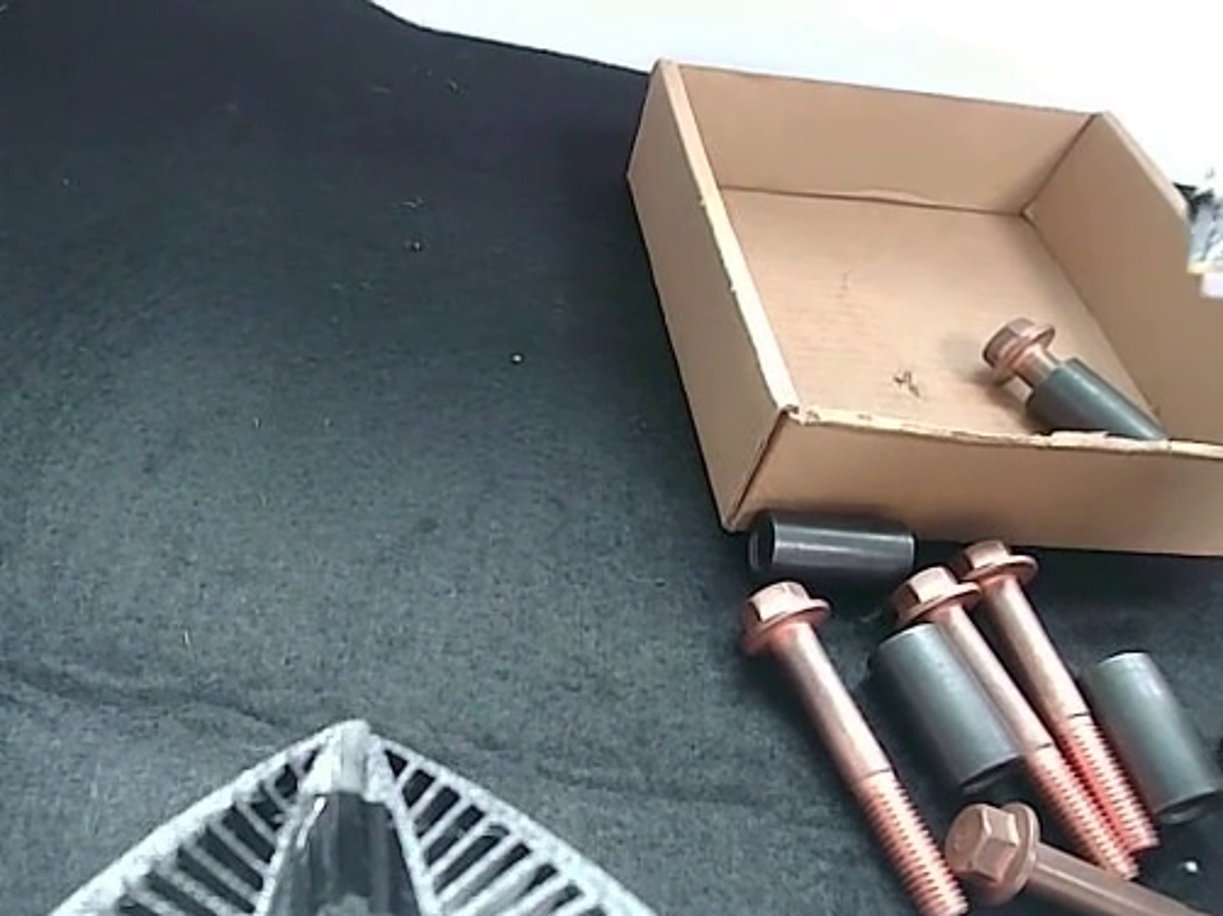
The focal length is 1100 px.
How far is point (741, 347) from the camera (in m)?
0.25
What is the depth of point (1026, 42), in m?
0.38
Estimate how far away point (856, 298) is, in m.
0.32
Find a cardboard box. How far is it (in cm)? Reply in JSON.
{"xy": [958, 481], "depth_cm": 25.3}
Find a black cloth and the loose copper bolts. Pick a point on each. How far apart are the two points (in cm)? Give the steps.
Black cloth: at (59, 369), depth ≈ 26.5 cm
Loose copper bolts: at (856, 749), depth ≈ 21.8 cm
Offset in the image plane ≈ 19.2 cm
Depth offset = 26.5 - 21.8 = 4.7 cm
Distance = sqrt(offset in the image plane^2 + depth offset^2) = sqrt(19.2^2 + 4.7^2) = 19.8 cm
